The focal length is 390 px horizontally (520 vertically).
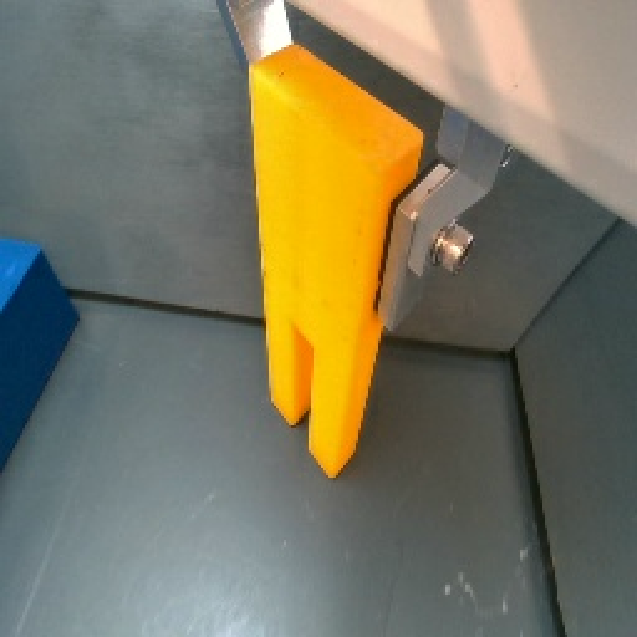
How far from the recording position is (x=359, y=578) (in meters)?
0.190

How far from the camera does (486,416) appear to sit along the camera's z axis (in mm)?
233

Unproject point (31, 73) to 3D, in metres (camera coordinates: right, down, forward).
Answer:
(-0.180, -0.119, 0.248)

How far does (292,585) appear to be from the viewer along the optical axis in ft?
0.618

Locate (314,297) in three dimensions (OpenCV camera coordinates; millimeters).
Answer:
(1, -7, 142)

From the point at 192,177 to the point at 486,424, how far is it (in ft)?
0.700

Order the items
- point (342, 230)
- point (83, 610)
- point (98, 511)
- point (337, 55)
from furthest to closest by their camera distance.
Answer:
point (337, 55)
point (98, 511)
point (83, 610)
point (342, 230)

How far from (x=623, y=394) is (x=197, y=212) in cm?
24.8

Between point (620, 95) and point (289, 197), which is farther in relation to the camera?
point (289, 197)

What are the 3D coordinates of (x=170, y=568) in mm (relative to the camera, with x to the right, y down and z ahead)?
(-70, 92, 191)

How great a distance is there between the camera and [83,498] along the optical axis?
0.680 ft

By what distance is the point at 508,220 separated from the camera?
0.230 m

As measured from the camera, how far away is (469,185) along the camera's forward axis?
95 millimetres

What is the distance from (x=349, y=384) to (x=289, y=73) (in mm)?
86

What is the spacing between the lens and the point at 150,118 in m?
0.244

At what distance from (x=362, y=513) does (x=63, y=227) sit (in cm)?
23.6

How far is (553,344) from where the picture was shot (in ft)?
0.745

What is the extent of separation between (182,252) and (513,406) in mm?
221

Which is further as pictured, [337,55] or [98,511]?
[337,55]

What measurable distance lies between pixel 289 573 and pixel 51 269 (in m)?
0.193

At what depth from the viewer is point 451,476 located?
0.215 meters

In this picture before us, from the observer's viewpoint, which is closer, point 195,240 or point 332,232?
point 332,232

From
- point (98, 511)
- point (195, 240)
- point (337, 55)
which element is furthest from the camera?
point (195, 240)
